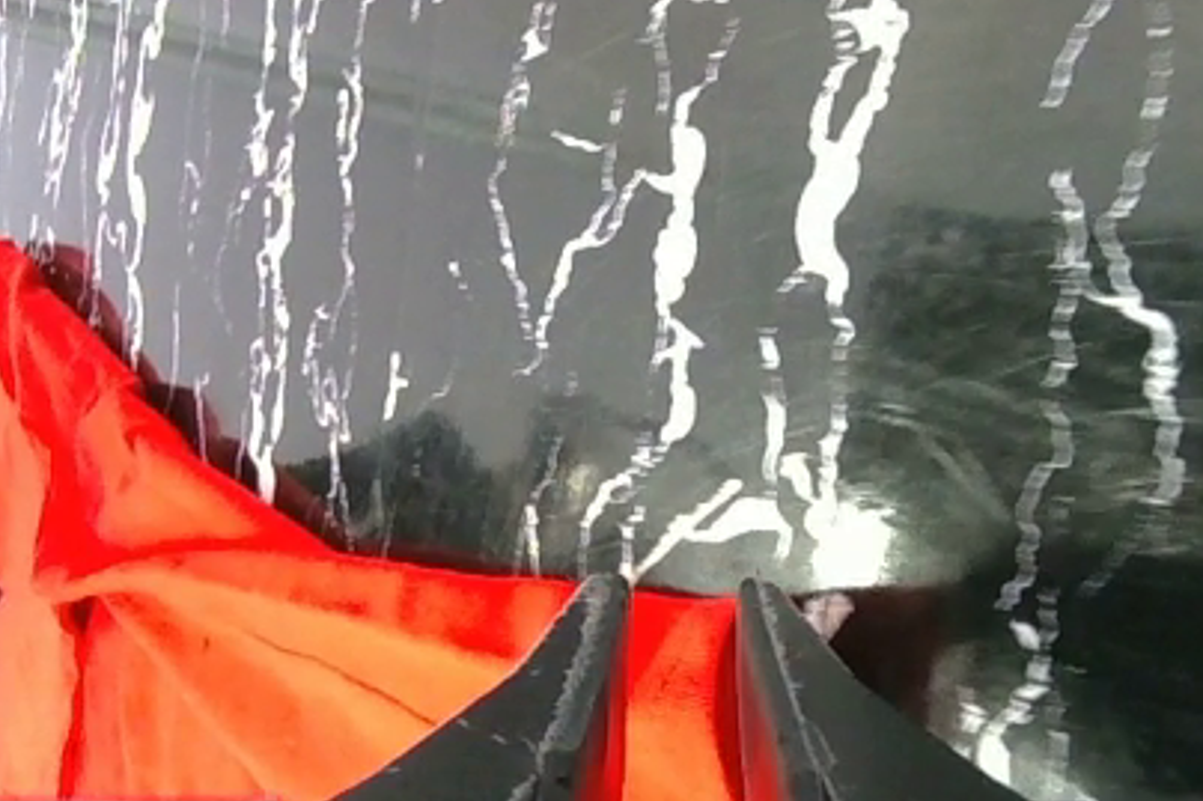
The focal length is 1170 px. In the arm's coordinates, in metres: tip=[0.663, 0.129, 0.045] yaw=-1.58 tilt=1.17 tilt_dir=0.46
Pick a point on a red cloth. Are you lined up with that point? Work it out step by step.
Red cloth: pixel (183, 647)
Spot straight below the gripper: (832, 590)
Offset right in the picture ≈ -0.242 m
Offset up in the picture ≈ -0.020 m
Picture right, in the arm's axes = (cos(yaw), sin(yaw)) = (cos(-1.58), sin(-1.58)) = (-0.009, -1.000)
Picture up, in the arm's axes = (-sin(yaw), cos(yaw)) = (1.000, -0.009)
Move = offset right * picture right + offset up * picture up = -0.242 * (-0.009, -1.000) + (-0.020) * (1.000, -0.009) = (-0.018, 0.242) m
Target = tip + move = (0.663, 0.129) + (-0.018, 0.242) = (0.645, 0.371) m
Distance to move = sqrt((-0.018)^2 + 0.242^2) = 0.243 m
Lined up (within 0.02 m)? 0.243 >= 0.02, so no
